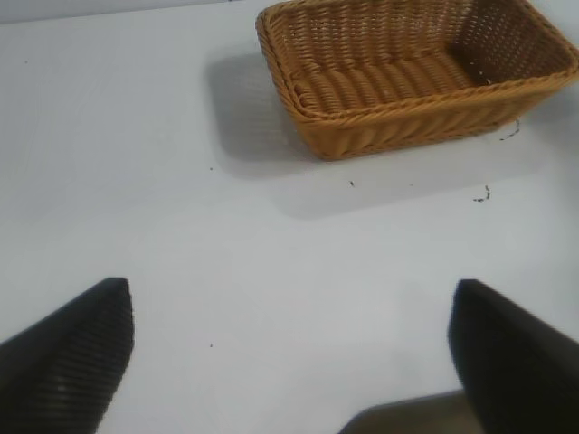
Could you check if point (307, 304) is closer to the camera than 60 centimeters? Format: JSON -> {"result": true}
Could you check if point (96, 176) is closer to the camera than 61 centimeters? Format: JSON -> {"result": true}
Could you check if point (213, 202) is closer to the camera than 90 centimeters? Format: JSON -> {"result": true}
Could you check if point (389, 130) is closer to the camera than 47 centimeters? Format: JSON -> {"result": true}
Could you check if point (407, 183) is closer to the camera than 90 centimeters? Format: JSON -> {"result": true}
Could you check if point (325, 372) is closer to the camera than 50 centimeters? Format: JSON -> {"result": true}
